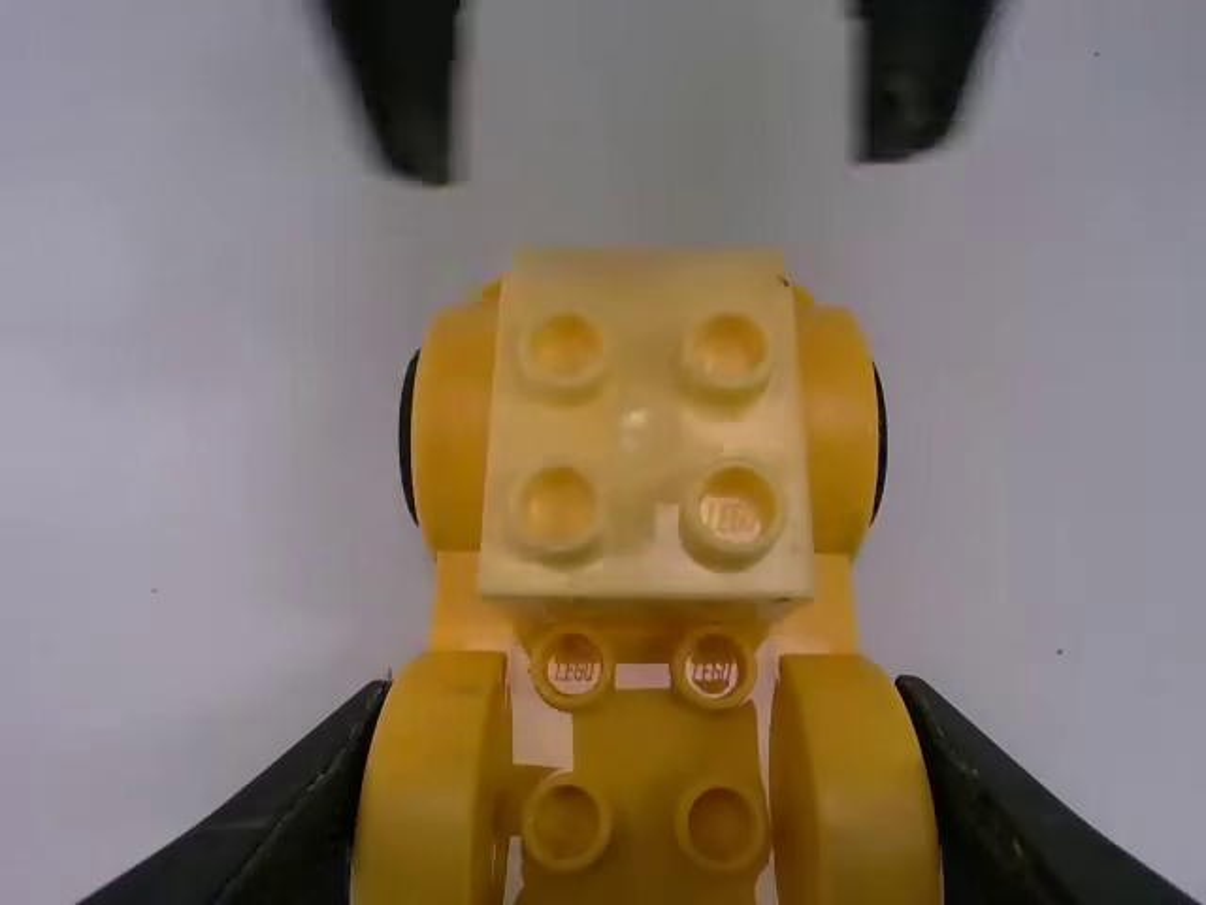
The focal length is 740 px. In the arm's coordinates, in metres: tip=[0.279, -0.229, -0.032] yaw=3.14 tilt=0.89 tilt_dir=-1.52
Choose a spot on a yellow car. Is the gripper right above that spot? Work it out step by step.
Yellow car: pixel (651, 732)
Where the gripper would land: (622, 726)
Error right in the picture ≈ 0.004 m
Error up in the picture ≈ -0.002 m
Picture right, in the arm's axes = (cos(yaw), sin(yaw)) = (cos(3.14), sin(3.14)) = (-1.000, 0.002)
Picture up, in the arm's axes = (-sin(yaw), cos(yaw)) = (-0.002, -1.000)
Move = error right · picture right + error up · picture up = 0.004 · (-1.000, 0.002) + (-0.002) · (-0.002, -1.000) = (-0.004, 0.002) m
Goal = tip + move = (0.279, -0.229) + (-0.004, 0.002) = (0.275, -0.227) m
Length of the move = √((-0.004)² + 0.002²) = 0.004 m
Lined up (within 0.02 m)? 0.004 < 0.02, so yes
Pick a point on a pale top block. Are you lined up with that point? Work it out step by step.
Pale top block: pixel (639, 425)
Where the gripper would land: (622, 726)
Error right in the picture ≈ 0.004 m
Error up in the picture ≈ 0.026 m
Picture right, in the arm's axes = (cos(yaw), sin(yaw)) = (cos(3.14), sin(3.14)) = (-1.000, 0.002)
Picture up, in the arm's axes = (-sin(yaw), cos(yaw)) = (-0.002, -1.000)
Move = error right · picture right + error up · picture up = 0.004 · (-1.000, 0.002) + 0.026 · (-0.002, -1.000) = (-0.004, -0.026) m
Goal = tip + move = (0.279, -0.229) + (-0.004, -0.026) = (0.275, -0.255) m
Length of the move = √((-0.004)² + (-0.026)²) = 0.026 m
Lined up (within 0.02 m)? 0.026 ≥ 0.02, so no
